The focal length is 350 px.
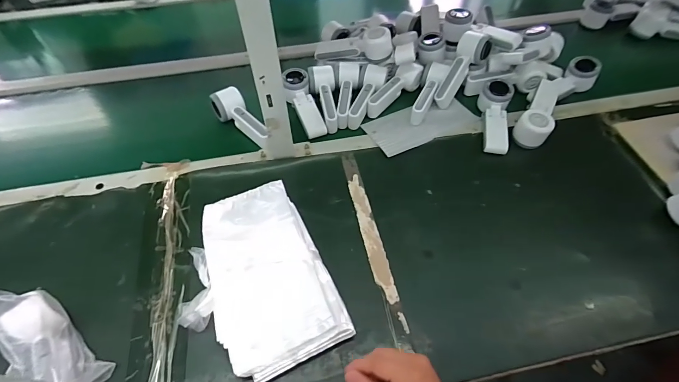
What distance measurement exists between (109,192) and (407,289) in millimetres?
525

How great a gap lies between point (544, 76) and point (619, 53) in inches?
17.19

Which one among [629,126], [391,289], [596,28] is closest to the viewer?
[391,289]

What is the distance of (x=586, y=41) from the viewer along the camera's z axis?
3.067 feet

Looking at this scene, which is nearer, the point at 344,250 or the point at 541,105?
the point at 344,250

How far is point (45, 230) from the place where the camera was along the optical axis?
560 millimetres

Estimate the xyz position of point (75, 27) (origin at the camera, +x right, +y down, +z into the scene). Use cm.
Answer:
(-100.6, -62.3, 131.5)

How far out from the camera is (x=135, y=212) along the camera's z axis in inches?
22.84

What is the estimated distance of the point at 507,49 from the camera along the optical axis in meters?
0.725

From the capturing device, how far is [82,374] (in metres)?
0.415

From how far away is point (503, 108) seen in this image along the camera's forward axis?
689 mm

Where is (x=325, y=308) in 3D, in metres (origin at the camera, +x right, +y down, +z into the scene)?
(-0.018, 0.148, 0.442)

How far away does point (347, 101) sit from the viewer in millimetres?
693

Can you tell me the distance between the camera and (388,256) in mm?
539

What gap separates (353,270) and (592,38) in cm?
93.3

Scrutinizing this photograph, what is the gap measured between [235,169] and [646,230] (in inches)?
28.53

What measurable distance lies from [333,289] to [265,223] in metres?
0.138

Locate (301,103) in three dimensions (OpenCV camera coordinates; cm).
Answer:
(-7.6, -17.7, 70.3)

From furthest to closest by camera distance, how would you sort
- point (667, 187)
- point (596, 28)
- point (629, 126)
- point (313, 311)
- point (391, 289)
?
point (596, 28), point (629, 126), point (667, 187), point (391, 289), point (313, 311)

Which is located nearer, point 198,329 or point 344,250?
point 198,329

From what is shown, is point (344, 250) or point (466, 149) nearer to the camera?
point (344, 250)

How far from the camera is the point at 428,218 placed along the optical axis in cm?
58.7

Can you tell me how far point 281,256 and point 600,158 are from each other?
66.2 centimetres
